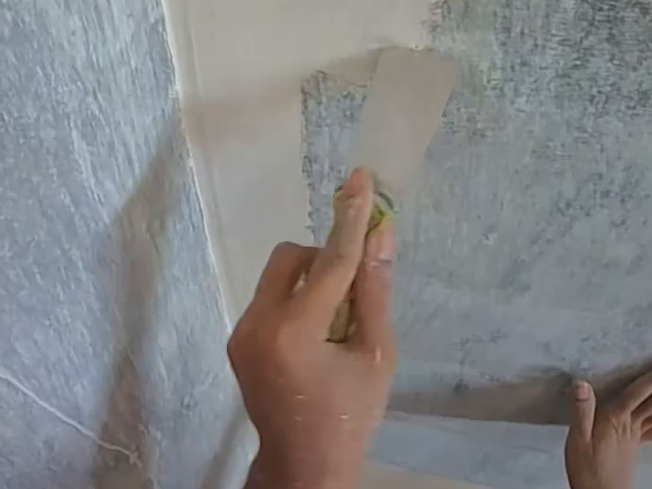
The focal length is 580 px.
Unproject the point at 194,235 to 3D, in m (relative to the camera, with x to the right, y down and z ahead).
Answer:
(-0.099, -0.006, 0.435)

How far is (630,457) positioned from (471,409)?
0.170 meters

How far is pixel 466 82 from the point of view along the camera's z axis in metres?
0.292

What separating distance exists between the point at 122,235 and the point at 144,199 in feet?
0.092

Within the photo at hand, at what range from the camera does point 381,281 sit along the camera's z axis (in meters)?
0.278

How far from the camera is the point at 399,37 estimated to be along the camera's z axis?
0.934ft

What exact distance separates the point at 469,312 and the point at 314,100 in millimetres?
206

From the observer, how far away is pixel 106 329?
0.347 meters

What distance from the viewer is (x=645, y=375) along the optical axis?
0.414m

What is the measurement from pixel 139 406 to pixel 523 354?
1.003 feet

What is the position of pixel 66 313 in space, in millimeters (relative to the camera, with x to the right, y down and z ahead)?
(-145, 40, 303)

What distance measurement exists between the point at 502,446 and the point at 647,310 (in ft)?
0.969

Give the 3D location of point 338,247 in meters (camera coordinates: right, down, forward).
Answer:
(0.006, 0.001, 0.274)

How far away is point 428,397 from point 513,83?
362 mm

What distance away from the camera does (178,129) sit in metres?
0.367

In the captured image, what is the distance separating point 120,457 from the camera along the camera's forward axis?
0.400 meters

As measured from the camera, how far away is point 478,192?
345 mm

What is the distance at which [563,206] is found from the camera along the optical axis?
0.331 meters
